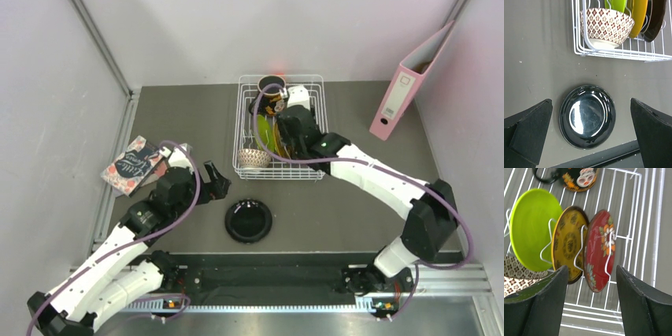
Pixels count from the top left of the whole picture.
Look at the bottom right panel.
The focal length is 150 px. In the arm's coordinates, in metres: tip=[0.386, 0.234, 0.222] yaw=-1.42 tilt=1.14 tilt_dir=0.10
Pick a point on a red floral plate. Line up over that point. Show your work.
Red floral plate: at (600, 247)
Spot straight below the gripper: (586, 274)
Offset right in the picture ≈ 0.029 m
Offset up in the picture ≈ 0.055 m
Picture right, in the arm's axes = (cos(yaw), sin(yaw)) = (cos(-1.42), sin(-1.42)) = (0.150, -0.989)
Picture up, in the arm's axes = (-sin(yaw), cos(yaw)) = (0.989, 0.150)
Move = offset right × picture right + offset up × picture up = 0.029 × (0.150, -0.989) + 0.055 × (0.989, 0.150) = (0.059, -0.020) m
New position = tip + move = (0.386, 0.234) + (0.059, -0.020) = (0.445, 0.214) m
Length of the move = √(0.059² + (-0.020)²) = 0.062 m
Lined up already (within 0.02 m)? 0.062 ≥ 0.02, so no
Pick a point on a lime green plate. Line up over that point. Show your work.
Lime green plate: at (532, 229)
Spot straight below the gripper: (586, 274)
Offset right in the picture ≈ -0.094 m
Offset up in the picture ≈ 0.077 m
Picture right, in the arm's axes = (cos(yaw), sin(yaw)) = (cos(-1.42), sin(-1.42)) = (0.150, -0.989)
Picture up, in the arm's axes = (-sin(yaw), cos(yaw)) = (0.989, 0.150)
Move = offset right × picture right + offset up × picture up = -0.094 × (0.150, -0.989) + 0.077 × (0.989, 0.150) = (0.062, 0.105) m
New position = tip + move = (0.386, 0.234) + (0.062, 0.105) = (0.448, 0.339) m
Length of the move = √(0.062² + 0.105²) = 0.122 m
Lined up already (within 0.02 m)? 0.122 ≥ 0.02, so no
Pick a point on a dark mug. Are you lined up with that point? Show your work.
Dark mug: at (576, 174)
Spot straight below the gripper: (586, 274)
Offset right in the picture ≈ -0.023 m
Offset up in the picture ≈ 0.213 m
Picture right, in the arm's axes = (cos(yaw), sin(yaw)) = (cos(-1.42), sin(-1.42)) = (0.150, -0.989)
Picture up, in the arm's axes = (-sin(yaw), cos(yaw)) = (0.989, 0.150)
Move = offset right × picture right + offset up × picture up = -0.023 × (0.150, -0.989) + 0.213 × (0.989, 0.150) = (0.207, 0.055) m
New position = tip + move = (0.386, 0.234) + (0.207, 0.055) = (0.593, 0.289) m
Length of the move = √(0.207² + 0.055²) = 0.214 m
Lined up (within 0.02 m)? 0.214 ≥ 0.02, so no
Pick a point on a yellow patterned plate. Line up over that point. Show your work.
Yellow patterned plate: at (568, 242)
Spot straight below the gripper: (586, 274)
Offset right in the picture ≈ -0.034 m
Offset up in the picture ≈ 0.063 m
Picture right, in the arm's axes = (cos(yaw), sin(yaw)) = (cos(-1.42), sin(-1.42)) = (0.150, -0.989)
Picture up, in the arm's axes = (-sin(yaw), cos(yaw)) = (0.989, 0.150)
Move = offset right × picture right + offset up × picture up = -0.034 × (0.150, -0.989) + 0.063 × (0.989, 0.150) = (0.057, 0.043) m
New position = tip + move = (0.386, 0.234) + (0.057, 0.043) = (0.443, 0.277) m
Length of the move = √(0.057² + 0.043²) = 0.071 m
Lined up already (within 0.02 m)? 0.071 ≥ 0.02, so no
